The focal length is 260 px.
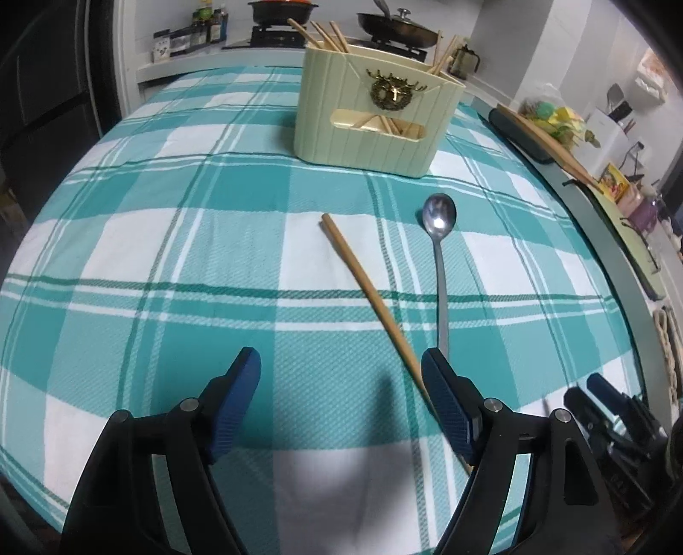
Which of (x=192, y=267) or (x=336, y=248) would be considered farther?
(x=336, y=248)

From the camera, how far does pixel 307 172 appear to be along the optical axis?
0.806 feet

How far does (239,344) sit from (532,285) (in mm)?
272

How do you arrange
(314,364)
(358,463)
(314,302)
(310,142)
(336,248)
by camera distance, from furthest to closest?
(310,142) > (336,248) > (314,302) > (314,364) > (358,463)

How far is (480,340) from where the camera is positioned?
0.173 meters

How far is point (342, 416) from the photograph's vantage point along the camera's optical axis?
5.13 inches

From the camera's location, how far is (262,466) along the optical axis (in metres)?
0.107

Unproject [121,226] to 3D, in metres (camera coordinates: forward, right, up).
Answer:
(0.171, -0.193, 0.050)

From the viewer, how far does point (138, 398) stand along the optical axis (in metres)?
0.109

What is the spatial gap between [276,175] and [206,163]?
0.082m

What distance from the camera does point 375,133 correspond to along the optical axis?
0.229 meters

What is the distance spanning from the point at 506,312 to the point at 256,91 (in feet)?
1.710

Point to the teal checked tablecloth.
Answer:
(171, 256)

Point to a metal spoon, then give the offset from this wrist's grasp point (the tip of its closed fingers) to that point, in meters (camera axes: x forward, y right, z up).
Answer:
(440, 256), offset (0.081, 0.086, 0.057)

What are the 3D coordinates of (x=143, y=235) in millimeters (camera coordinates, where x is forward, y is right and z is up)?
(171, -161, 39)

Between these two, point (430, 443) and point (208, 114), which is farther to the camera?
point (208, 114)

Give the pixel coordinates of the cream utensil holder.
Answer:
(376, 124)

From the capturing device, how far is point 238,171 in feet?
0.757

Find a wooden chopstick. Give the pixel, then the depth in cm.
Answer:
[367,295], 17.4 cm

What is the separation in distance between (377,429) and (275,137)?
31.4cm

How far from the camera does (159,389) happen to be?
116 millimetres
